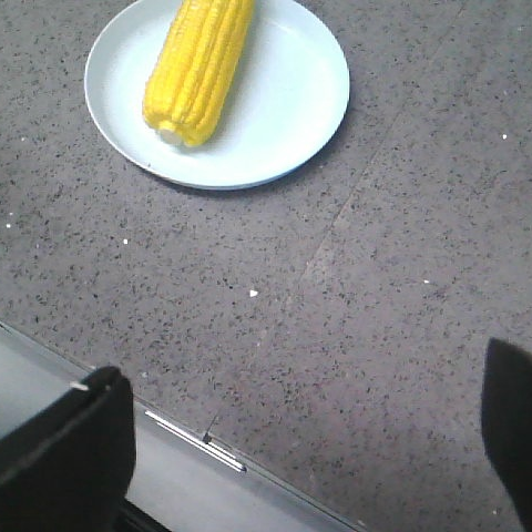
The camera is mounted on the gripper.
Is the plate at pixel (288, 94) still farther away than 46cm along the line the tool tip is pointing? no
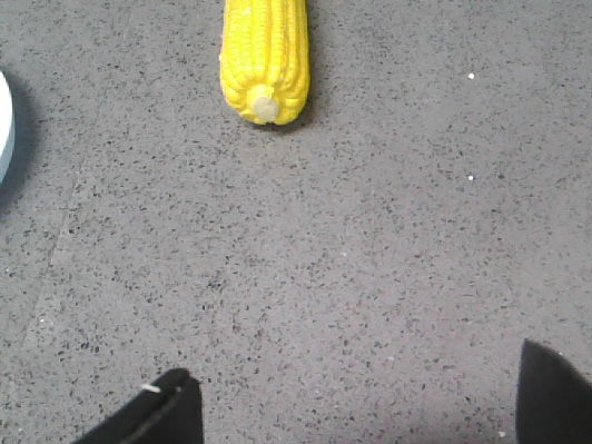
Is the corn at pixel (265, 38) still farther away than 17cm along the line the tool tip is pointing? yes
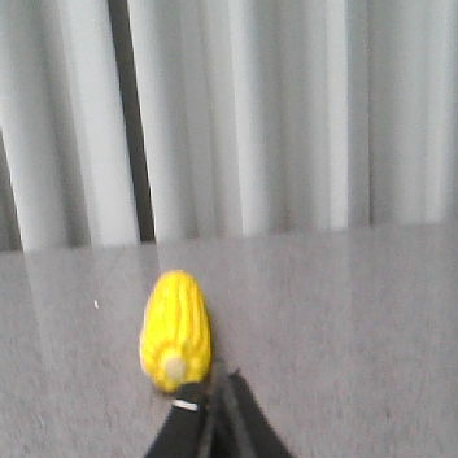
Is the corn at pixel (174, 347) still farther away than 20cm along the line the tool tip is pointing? yes
